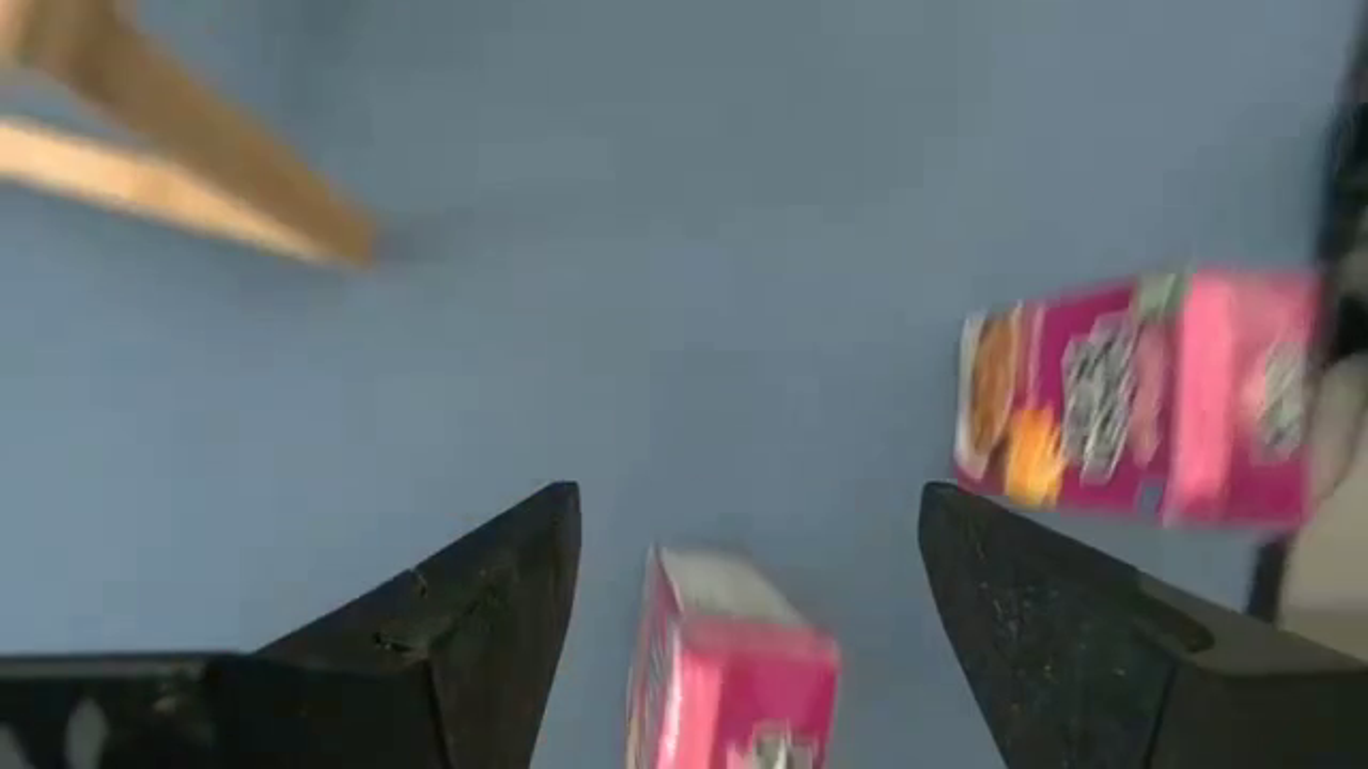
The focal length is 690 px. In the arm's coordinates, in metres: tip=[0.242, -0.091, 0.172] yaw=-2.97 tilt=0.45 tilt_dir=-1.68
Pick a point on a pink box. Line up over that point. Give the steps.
Pink box: at (738, 684)
Spot straight below the gripper: (658, 473)
Error right in the picture ≈ 0.010 m
Error up in the picture ≈ -0.047 m
Picture right, in the arm's axes = (cos(yaw), sin(yaw)) = (cos(-2.97), sin(-2.97)) = (-0.985, -0.171)
Picture up, in the arm's axes = (-sin(yaw), cos(yaw)) = (0.171, -0.985)
Move = error right × picture right + error up × picture up = 0.010 × (-0.985, -0.171) + (-0.047) × (0.171, -0.985) = (-0.018, 0.045) m
New position = tip + move = (0.242, -0.091) + (-0.018, 0.045) = (0.224, -0.046) m
Length of the move = √((-0.018)² + 0.045²) = 0.048 m
Lined up before moving (within 0.02 m)? 0.048 ≥ 0.02, so no
